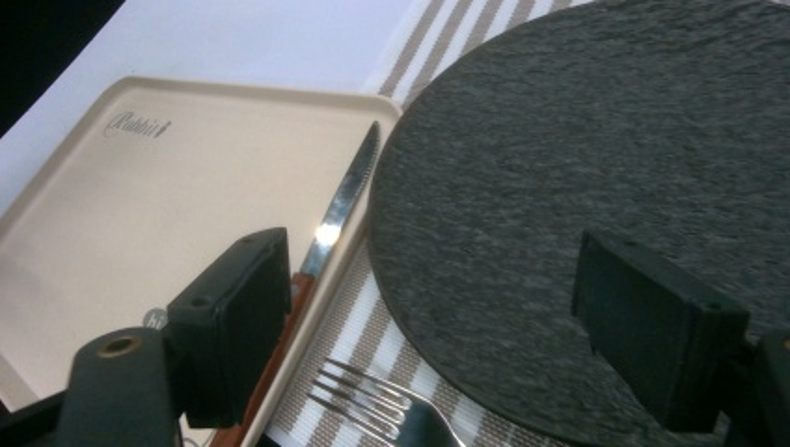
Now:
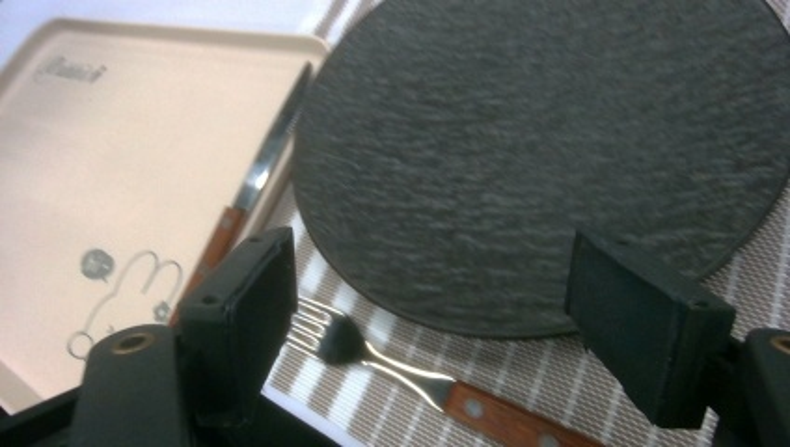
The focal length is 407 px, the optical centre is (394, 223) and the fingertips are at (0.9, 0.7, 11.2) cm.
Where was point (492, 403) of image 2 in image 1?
out of view
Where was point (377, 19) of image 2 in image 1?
[450, 80]
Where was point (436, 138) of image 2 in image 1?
[522, 208]
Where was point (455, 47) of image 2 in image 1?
[536, 110]
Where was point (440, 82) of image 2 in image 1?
[521, 147]
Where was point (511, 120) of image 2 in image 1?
[605, 190]
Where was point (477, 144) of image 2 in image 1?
[569, 215]
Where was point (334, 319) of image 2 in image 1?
[415, 405]
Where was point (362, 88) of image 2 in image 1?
[437, 152]
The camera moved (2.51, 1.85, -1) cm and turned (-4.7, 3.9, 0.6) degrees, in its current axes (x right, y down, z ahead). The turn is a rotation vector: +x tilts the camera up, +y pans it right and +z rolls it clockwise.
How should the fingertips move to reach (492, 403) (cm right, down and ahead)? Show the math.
In image 1: out of view, so can't triangulate
Estimated depth ≈ 15.2 cm
Right of the camera = (x − centre x) × depth / focal length = (492 − 394) × 15.2 / 407 = 3.7 cm
Down from the camera = (y − centre y) × depth / focal length = (403 − 223) × 15.2 / 407 = 6.7 cm
Offset = (right, down, depth) − fingertips = (3.7, 6.7, 15.2) − (0.9, 0.7, 11.2) = (2.8, 6.0, 4.0) cm
Between the fingers? no
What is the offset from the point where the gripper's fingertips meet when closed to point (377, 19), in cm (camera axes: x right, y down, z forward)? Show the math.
In image 1: (450, 80)
Lens distortion: small
Corrected for the turn = (450, 80) rotated by (4.7, -3.9, -0.6) degrees = (422, 42)
Parallax in x = 422 − 377 = 45 px
Pixels from centre = 422 − 394 = 28 px
Depth = (focal length × move right − pixels from centre × move ahead) / parallax = (407 × 2.51 − 28 × (-1)) / 45 = (1021.57 − (-28)) / 45 = 1049.57 / 45 = 23.3 cm
Right of the camera = (x − centre x) × depth / focal length = (377 − 394) × 23.3 / 407 = -1.0 cm
Down from the camera = (y − centre y) × depth / focal length = (19 − 223) × 23.3 / 407 = -11.7 cm
Offset = (right, down, depth) − fingertips = (-1.0, -11.7, 23.3) − (0.9, 0.7, 11.2) = (-1.9, -12.4, 12.1) cm
Between the fingers? no
